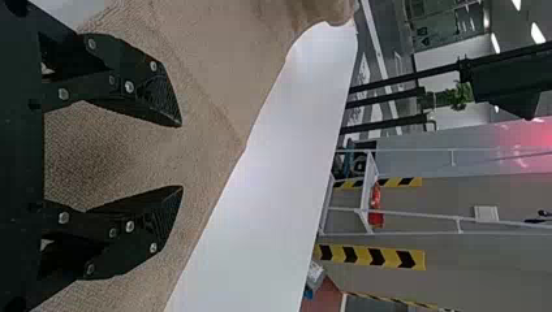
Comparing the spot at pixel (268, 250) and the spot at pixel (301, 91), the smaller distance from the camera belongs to the spot at pixel (268, 250).
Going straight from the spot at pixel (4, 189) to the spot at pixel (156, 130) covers 14.2 cm.
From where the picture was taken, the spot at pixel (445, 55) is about 658.1 cm away.
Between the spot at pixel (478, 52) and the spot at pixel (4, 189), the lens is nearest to the spot at pixel (4, 189).
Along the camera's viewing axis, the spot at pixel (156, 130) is 23.2 cm out.
